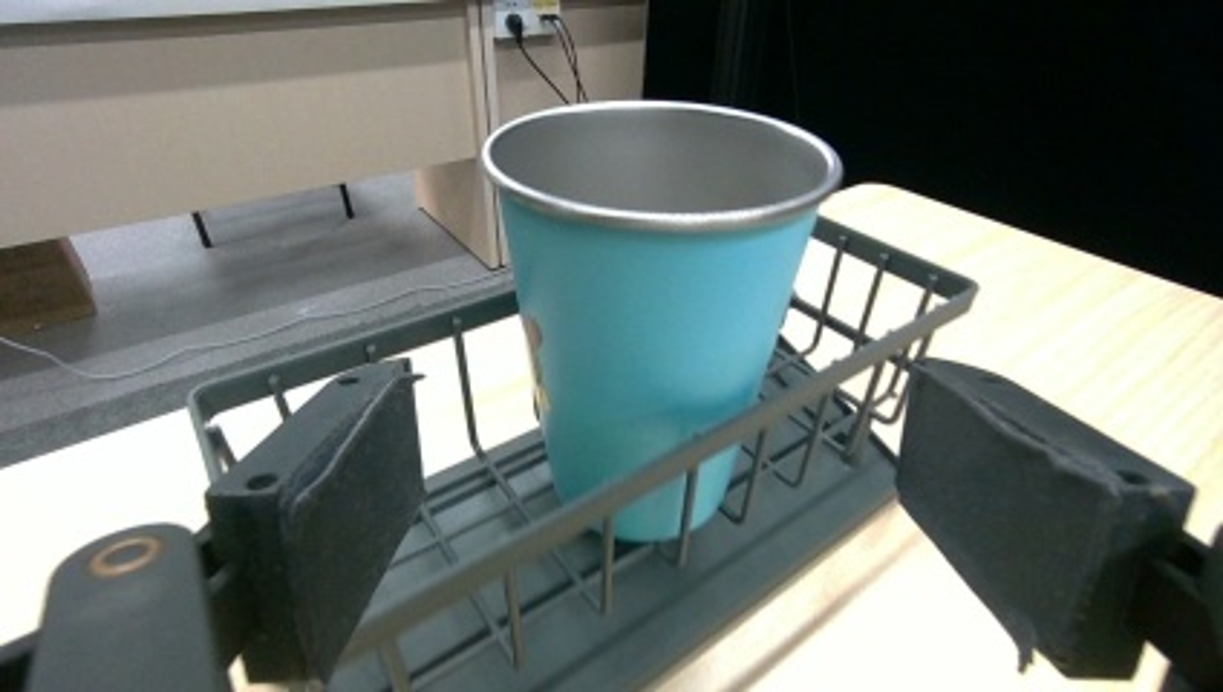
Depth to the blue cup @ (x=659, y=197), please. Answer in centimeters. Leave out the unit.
20.5
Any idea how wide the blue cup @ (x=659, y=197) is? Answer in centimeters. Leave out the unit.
7.1
